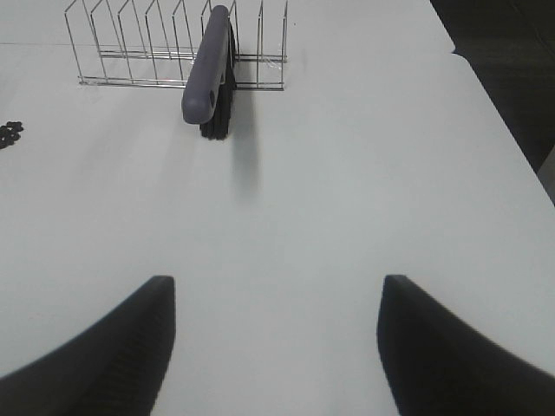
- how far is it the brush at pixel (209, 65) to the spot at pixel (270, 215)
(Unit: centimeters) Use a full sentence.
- Taking depth into account, the brush at pixel (209, 65) and the spot at pixel (270, 215) are 16.8 cm apart.
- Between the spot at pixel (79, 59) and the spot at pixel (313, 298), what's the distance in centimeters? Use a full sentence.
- From the spot at pixel (79, 59) to the spot at pixel (313, 298) it is 53.1 cm.
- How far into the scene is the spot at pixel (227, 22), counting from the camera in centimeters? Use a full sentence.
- The image puts the spot at pixel (227, 22) at a depth of 57.7 cm.
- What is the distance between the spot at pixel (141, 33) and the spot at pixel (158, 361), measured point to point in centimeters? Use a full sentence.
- Between the spot at pixel (141, 33) and the spot at pixel (158, 361), the distance is 73.0 cm.
